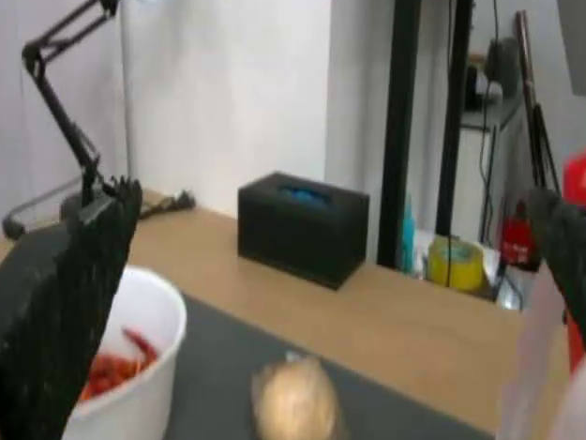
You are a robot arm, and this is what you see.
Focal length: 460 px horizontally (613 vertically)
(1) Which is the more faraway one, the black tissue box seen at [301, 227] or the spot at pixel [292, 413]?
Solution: black tissue box seen at [301, 227]
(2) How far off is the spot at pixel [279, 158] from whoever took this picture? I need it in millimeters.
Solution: 894
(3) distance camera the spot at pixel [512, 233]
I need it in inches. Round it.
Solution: 99
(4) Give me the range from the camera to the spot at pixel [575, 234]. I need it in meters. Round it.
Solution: 0.10
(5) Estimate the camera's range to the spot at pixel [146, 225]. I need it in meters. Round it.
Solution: 0.92
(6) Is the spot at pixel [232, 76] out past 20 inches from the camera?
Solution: yes
